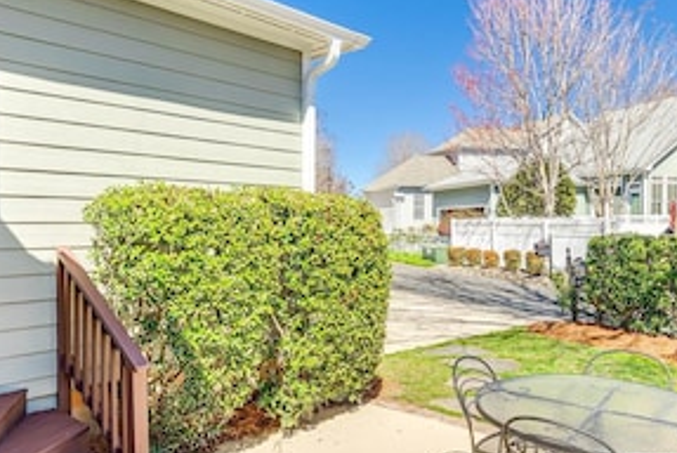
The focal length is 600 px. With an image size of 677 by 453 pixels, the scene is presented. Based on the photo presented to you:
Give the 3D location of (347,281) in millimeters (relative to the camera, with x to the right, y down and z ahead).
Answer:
(61, 445, 4920)

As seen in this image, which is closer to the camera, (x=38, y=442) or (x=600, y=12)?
(x=38, y=442)

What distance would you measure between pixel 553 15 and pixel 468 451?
40.5 feet

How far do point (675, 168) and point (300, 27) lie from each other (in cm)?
1988

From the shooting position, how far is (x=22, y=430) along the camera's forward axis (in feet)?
12.3

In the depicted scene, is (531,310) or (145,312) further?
(531,310)

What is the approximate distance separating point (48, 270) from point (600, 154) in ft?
45.4

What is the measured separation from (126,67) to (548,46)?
12.0 metres

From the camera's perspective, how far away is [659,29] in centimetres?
1458

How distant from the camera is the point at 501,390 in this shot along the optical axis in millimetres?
3507

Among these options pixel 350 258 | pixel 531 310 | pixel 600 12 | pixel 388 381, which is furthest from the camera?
pixel 600 12

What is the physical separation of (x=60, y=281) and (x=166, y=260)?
102cm

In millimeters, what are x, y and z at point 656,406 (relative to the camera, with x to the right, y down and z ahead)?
(1655, 941, 3267)

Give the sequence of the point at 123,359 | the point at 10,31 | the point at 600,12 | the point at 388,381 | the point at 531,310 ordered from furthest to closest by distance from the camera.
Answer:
the point at 600,12
the point at 531,310
the point at 388,381
the point at 10,31
the point at 123,359

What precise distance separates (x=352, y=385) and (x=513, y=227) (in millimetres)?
14158

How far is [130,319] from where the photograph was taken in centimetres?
393

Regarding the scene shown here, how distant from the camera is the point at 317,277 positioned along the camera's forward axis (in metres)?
4.65

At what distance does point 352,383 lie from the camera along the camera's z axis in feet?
16.7

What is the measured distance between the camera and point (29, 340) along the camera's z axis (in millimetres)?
4135

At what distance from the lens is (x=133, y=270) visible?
149 inches

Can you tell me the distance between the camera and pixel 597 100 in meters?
14.6

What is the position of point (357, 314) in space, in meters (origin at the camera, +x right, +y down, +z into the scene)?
(0.14, 0.73, 5.02)

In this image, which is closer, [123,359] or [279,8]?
[123,359]
